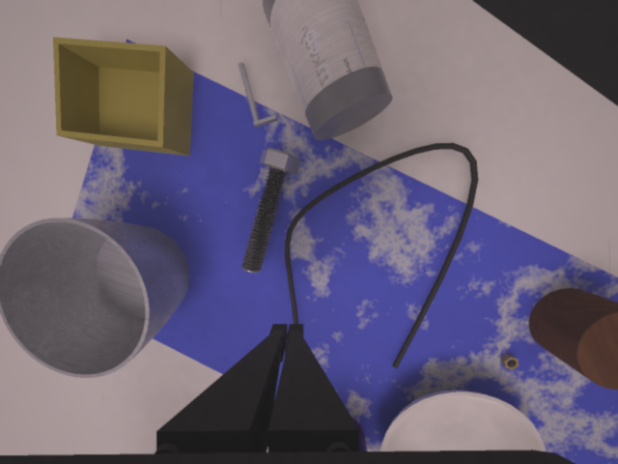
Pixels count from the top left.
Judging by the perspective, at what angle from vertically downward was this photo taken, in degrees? 9
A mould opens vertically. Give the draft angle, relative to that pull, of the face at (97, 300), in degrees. 14
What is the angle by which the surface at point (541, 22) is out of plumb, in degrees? 0
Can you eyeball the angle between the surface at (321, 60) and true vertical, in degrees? 70
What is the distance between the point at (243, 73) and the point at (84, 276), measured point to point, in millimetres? 207
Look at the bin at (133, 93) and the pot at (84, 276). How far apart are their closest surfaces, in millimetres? 53
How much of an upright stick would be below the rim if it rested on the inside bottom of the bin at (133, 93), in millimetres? 27
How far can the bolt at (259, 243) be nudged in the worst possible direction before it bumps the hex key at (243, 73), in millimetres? 22
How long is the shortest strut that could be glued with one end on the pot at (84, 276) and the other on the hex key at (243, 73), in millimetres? 111
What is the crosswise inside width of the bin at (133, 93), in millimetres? 54
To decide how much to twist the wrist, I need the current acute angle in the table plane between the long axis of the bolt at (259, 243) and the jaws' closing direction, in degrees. 74
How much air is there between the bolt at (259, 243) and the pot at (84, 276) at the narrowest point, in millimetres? 48
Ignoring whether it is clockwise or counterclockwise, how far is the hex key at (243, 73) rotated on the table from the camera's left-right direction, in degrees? 75
